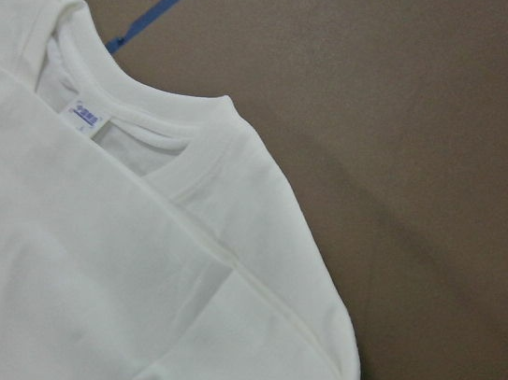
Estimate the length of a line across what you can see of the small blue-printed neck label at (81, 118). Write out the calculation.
Real span ≈ 2.1 cm
Endpoints: (73, 127), (96, 104)
Span in pixels = √((96 - 73)² + (127 - 104)²) = 33 px
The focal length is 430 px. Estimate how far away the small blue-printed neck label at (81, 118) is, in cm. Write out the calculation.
Distance from the camera = focal length · real span / span in pixels = 430 · 2.1 / 33 = 27.4 cm
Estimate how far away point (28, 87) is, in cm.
30.9
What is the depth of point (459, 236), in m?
0.221
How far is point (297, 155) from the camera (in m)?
0.252
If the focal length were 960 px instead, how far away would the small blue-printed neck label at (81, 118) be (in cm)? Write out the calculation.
Distance from the camera = focal length · real span / span in pixels = 960 · 2.1 / 33 = 61.1 cm
